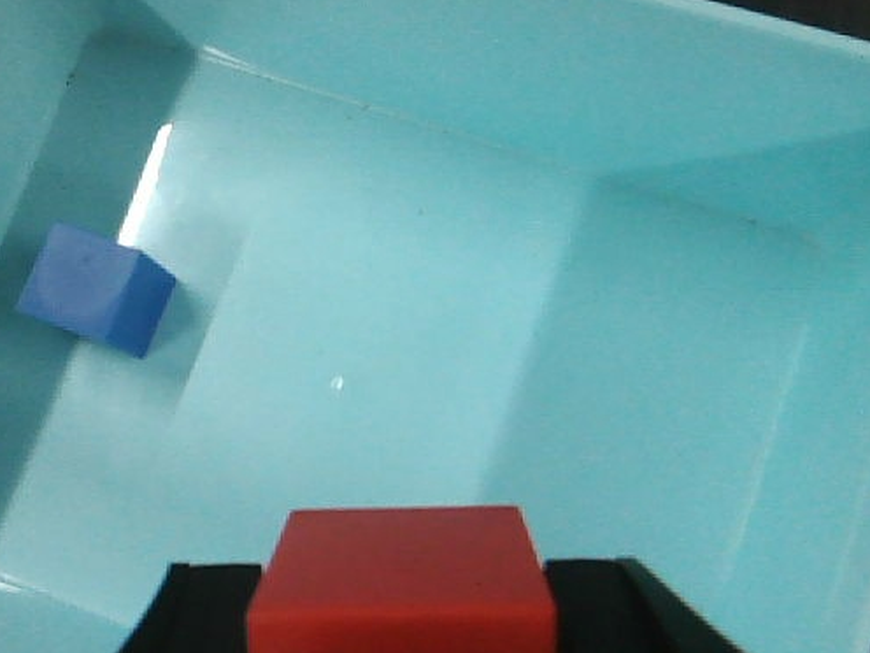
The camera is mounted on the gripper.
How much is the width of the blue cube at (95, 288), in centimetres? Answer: About 4.8 centimetres.
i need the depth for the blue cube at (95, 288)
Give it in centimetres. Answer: Approximately 30.6 centimetres.
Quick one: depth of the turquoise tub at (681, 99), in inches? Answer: Somewhere near 10.5 inches.
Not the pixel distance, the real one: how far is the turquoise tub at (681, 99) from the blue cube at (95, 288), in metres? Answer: roughly 0.204 metres
